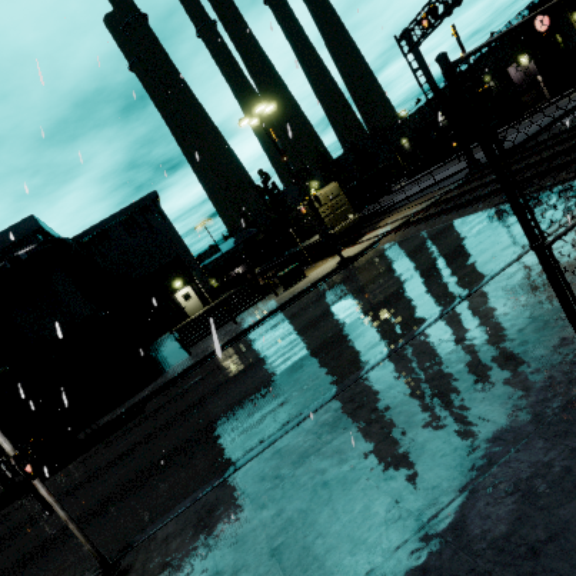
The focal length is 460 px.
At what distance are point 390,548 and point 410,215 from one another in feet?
79.2

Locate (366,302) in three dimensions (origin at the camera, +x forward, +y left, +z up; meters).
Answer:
(13.88, -2.40, -0.49)

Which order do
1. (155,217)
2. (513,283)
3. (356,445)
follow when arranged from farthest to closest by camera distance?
(155,217) → (513,283) → (356,445)

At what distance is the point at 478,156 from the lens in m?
37.0

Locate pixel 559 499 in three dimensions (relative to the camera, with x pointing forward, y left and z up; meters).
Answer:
(3.11, -1.95, -1.52)

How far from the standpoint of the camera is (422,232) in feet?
66.0

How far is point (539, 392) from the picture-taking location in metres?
4.42

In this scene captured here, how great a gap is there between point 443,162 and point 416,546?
64233 mm

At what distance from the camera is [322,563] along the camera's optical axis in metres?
3.87

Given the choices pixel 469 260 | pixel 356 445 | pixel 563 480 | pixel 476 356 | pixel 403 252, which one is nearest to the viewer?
pixel 563 480

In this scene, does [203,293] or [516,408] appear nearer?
[516,408]

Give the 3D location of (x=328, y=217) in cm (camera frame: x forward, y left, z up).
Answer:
(3143, -274, 455)

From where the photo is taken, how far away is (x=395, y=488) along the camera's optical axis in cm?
429

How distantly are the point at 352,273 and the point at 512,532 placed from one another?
59.2 feet

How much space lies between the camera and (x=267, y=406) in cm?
999

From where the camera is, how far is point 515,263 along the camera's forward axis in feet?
27.6

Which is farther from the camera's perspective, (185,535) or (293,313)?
(293,313)

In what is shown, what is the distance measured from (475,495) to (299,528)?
6.26 ft

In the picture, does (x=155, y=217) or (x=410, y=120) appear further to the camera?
(x=410, y=120)

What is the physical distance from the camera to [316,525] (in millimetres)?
4454

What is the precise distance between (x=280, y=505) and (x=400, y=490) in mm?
1678

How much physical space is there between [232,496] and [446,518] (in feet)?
11.5

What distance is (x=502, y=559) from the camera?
2916 millimetres
